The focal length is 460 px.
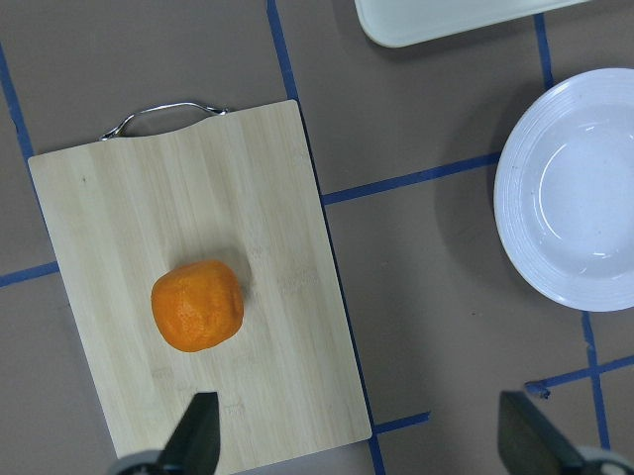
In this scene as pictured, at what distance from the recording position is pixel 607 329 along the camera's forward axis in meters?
0.469

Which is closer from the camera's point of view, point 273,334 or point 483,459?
point 273,334

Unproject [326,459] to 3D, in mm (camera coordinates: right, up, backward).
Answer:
(7, -222, -462)

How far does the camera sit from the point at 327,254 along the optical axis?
1.415 ft

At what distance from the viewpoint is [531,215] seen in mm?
429

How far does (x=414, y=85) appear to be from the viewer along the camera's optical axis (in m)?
0.427

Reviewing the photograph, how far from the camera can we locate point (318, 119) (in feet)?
1.391

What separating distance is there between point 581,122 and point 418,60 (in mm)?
161

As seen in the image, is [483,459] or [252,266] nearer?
[252,266]

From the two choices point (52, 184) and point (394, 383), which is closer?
point (52, 184)

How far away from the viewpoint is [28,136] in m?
0.408

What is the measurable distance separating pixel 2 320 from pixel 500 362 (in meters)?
0.482

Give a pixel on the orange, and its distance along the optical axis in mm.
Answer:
(198,305), 358 mm

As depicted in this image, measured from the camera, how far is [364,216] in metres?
0.437

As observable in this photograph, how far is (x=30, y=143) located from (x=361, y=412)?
39.5 centimetres

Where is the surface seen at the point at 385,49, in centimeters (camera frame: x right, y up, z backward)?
(6.1, 17.4, -42.1)

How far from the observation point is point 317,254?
16.94 inches

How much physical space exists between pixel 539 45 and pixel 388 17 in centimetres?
14.6
